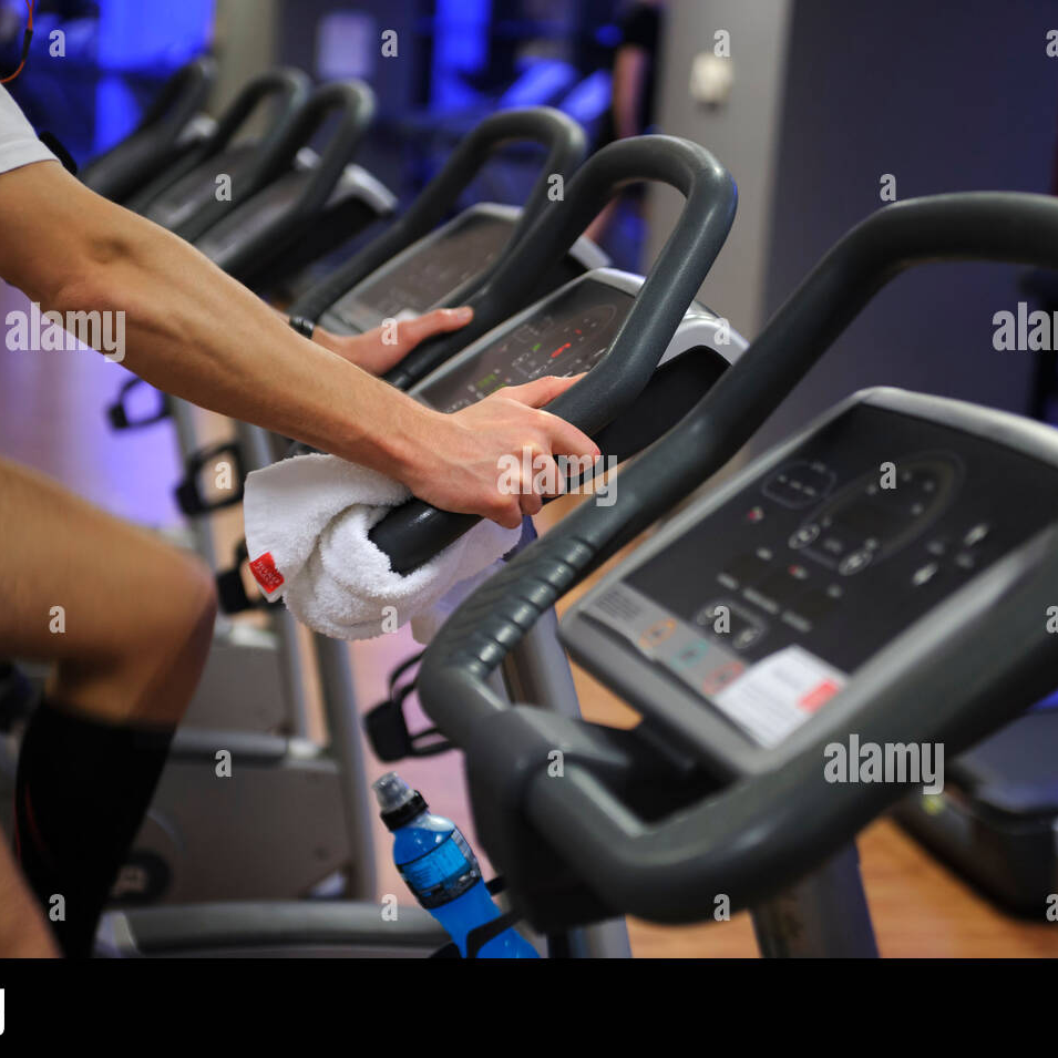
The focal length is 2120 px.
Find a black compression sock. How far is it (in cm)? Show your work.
Position in the image: (82, 811)
Edges: (62, 948), (96, 721)
Size in the image = √((96 − 62)² + (948 − 721)²) = 230 px
Real size ≈ 23.7 cm
Depth = focal length × real size ÷ size in the image = 2120 × 23.7 ÷ 230 = 218.5 cm
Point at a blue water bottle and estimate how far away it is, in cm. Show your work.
Position in the image: (442, 870)
Edges: (379, 779), (504, 957)
Size in the image = √((504 − 379)² + (957 − 779)²) = 218 px
Real size ≈ 17.0 cm
Depth = focal length × real size ÷ size in the image = 2120 × 17.0 ÷ 218 = 165.3 cm
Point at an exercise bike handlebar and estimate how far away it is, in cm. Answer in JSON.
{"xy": [944, 677], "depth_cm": 121.6}
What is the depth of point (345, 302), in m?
2.241
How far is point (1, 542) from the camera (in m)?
1.975
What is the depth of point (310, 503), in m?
1.587
